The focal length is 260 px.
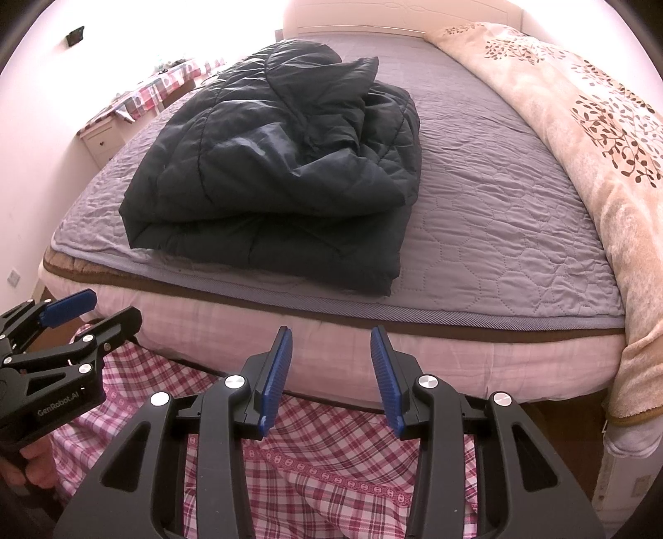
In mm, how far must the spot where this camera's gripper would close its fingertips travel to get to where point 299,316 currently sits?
82

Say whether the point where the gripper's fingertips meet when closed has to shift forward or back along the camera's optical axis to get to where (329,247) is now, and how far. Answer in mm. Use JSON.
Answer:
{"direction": "forward", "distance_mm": 55}

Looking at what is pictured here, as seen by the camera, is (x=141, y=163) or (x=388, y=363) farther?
(x=141, y=163)

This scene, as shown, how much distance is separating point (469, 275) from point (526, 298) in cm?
6.5

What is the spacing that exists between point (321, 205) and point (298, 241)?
4.5 centimetres

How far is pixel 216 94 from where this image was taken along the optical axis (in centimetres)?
18.7

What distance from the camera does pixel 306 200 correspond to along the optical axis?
14.9 cm

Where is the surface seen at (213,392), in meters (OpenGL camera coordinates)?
(-0.037, -0.038, -0.069)

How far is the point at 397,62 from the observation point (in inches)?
25.09

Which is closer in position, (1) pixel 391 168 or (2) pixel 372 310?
(1) pixel 391 168

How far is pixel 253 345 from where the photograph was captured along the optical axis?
20.7 cm

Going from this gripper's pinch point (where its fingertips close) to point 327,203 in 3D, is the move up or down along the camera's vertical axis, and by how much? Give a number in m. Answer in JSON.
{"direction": "up", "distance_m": 0.077}

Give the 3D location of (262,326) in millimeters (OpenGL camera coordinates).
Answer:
(-56, -46, -209)

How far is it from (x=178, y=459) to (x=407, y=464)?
21.7 cm

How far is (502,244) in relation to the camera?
225 millimetres

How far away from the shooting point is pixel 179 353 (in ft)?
0.771

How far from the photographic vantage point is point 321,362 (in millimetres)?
200

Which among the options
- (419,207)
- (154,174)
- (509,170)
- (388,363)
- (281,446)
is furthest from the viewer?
(509,170)

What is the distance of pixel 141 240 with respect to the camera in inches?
8.18

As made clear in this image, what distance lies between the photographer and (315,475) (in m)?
0.174

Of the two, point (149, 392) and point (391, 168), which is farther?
point (149, 392)

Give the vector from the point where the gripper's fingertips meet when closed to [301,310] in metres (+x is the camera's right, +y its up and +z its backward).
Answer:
(-0.024, 0.005, -0.078)

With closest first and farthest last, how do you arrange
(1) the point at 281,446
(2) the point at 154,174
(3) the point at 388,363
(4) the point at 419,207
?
1. (3) the point at 388,363
2. (2) the point at 154,174
3. (1) the point at 281,446
4. (4) the point at 419,207

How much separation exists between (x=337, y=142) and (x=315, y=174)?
4.8 cm

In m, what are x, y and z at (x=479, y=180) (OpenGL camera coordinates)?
(0.194, 0.117, -0.276)

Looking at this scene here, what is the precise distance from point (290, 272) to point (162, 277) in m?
0.145

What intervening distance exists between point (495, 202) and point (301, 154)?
0.785ft
